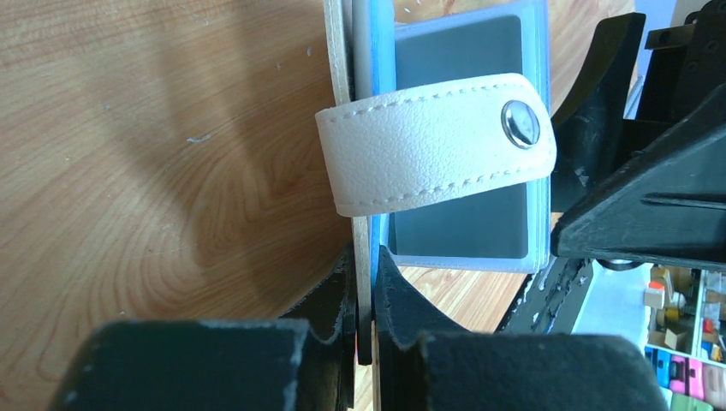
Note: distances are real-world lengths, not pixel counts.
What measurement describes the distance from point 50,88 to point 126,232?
37mm

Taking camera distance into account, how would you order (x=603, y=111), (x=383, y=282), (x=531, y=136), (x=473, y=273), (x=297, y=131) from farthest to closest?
(x=473, y=273) > (x=603, y=111) > (x=297, y=131) > (x=383, y=282) > (x=531, y=136)

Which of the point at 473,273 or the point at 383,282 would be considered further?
the point at 473,273

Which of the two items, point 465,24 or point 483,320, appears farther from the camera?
point 483,320

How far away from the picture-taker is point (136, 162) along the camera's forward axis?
0.097 metres

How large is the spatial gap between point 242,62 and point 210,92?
15mm

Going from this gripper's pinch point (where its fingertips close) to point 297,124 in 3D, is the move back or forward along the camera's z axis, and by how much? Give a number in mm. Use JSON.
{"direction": "back", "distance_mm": 18}

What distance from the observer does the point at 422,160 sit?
78mm

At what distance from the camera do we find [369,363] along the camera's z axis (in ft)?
0.328

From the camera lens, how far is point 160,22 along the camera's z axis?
99mm

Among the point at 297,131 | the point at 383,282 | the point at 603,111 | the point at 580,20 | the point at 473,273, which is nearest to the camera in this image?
the point at 383,282

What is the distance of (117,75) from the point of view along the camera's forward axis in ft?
0.303

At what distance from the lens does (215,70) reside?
11.0 cm

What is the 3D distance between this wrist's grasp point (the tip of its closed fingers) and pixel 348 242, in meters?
0.008

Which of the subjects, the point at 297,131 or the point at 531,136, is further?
the point at 297,131

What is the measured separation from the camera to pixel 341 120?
0.263 feet

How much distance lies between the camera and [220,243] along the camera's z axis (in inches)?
4.49

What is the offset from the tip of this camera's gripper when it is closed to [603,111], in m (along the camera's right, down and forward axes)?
(0.118, -0.066, 0.034)

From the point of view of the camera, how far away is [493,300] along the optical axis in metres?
0.255

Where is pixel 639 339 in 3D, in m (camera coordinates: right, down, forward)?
(0.545, 0.263, 0.738)

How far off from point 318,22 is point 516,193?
0.305ft

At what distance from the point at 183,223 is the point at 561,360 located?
10.2 centimetres

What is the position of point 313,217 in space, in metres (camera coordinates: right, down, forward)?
(-0.021, 0.003, 0.140)

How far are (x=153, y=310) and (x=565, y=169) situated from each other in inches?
7.41

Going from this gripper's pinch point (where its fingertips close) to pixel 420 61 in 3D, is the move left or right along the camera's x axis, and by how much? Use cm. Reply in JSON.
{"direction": "right", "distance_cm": 1.8}

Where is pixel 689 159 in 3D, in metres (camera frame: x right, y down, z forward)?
(0.111, -0.017, 0.127)

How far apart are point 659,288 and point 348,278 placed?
925 mm
